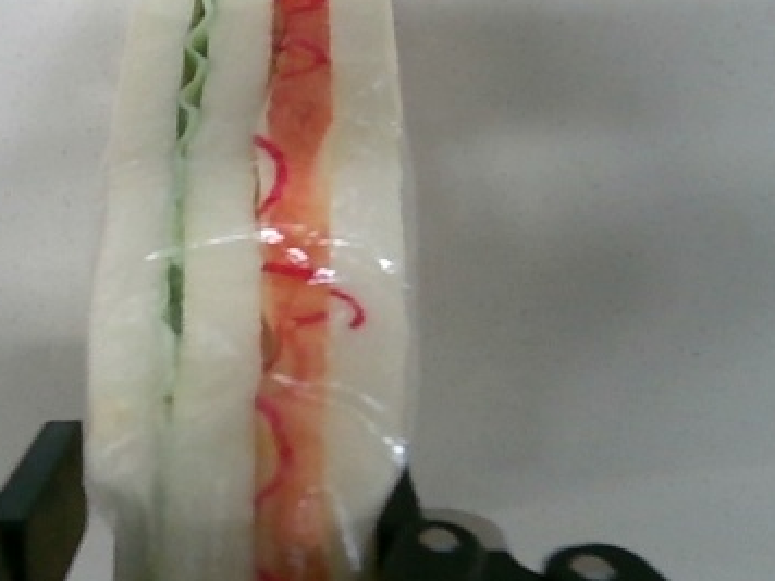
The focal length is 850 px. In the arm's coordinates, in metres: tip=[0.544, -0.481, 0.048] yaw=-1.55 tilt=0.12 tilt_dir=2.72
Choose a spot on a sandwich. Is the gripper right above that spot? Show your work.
Sandwich: at (257, 225)
Spot straight below the gripper: (224, 459)
Offset right in the picture ≈ 0.008 m
Offset up in the picture ≈ 0.054 m
Picture right, in the arm's axes = (cos(yaw), sin(yaw)) = (cos(-1.55), sin(-1.55)) = (0.021, -1.000)
Picture up, in the arm's axes = (-sin(yaw), cos(yaw)) = (1.000, 0.021)
Move = offset right × picture right + offset up × picture up = 0.008 × (0.021, -1.000) + 0.054 × (1.000, 0.021) = (0.054, -0.007) m
Goal = tip + move = (0.544, -0.481) + (0.054, -0.007) = (0.598, -0.488) m
Length of the move = √(0.054² + (-0.007)²) = 0.054 m
Lined up (within 0.02 m)? 0.054 ≥ 0.02, so no
